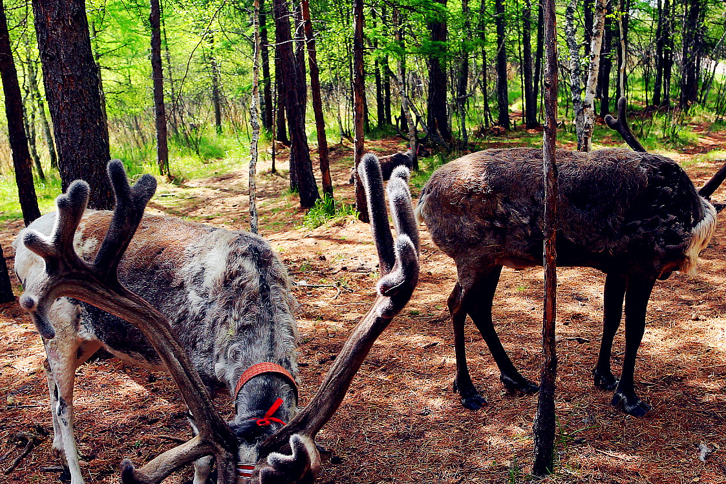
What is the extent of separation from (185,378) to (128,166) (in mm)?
17971

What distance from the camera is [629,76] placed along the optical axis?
1275 inches

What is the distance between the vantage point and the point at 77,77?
234 inches

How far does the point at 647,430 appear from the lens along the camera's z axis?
183 inches

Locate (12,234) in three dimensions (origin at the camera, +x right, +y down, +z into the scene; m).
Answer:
(-6.83, -0.11, 12.79)

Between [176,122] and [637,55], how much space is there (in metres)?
19.6

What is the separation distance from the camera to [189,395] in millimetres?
3126

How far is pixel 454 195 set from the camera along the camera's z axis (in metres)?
5.28

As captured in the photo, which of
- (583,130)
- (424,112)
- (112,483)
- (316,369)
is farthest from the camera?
(424,112)

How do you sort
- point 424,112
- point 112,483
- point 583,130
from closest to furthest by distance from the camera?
point 112,483, point 583,130, point 424,112

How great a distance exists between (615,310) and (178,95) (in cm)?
2639

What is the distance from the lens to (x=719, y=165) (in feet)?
41.3

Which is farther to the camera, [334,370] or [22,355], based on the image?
[22,355]

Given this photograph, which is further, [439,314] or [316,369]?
[439,314]

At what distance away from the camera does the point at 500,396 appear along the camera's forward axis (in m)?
5.39

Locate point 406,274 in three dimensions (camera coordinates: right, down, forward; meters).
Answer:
(0.22, 0.16, 3.09)

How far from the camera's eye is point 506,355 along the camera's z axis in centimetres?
562

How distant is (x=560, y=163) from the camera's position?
5156mm

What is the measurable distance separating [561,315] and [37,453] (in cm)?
524

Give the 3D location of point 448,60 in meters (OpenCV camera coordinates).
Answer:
(1.95, -4.05, 14.42)

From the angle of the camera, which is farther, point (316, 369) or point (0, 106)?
point (0, 106)

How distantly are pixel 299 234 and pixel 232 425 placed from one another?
799 cm

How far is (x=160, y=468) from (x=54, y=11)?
178 inches
